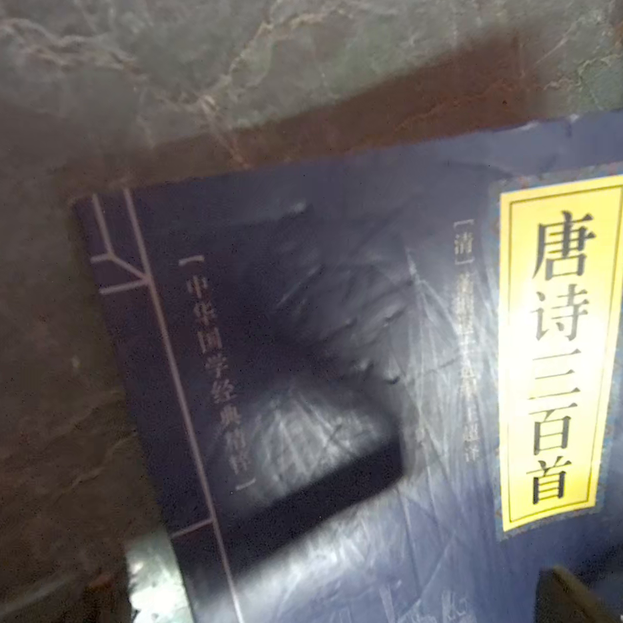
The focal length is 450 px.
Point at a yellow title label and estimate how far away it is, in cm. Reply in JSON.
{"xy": [563, 226], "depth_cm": 10.4}
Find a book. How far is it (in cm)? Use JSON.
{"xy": [390, 323], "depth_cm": 10.2}
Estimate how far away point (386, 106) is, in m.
0.115
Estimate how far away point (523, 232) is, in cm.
10.3
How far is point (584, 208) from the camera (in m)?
0.104
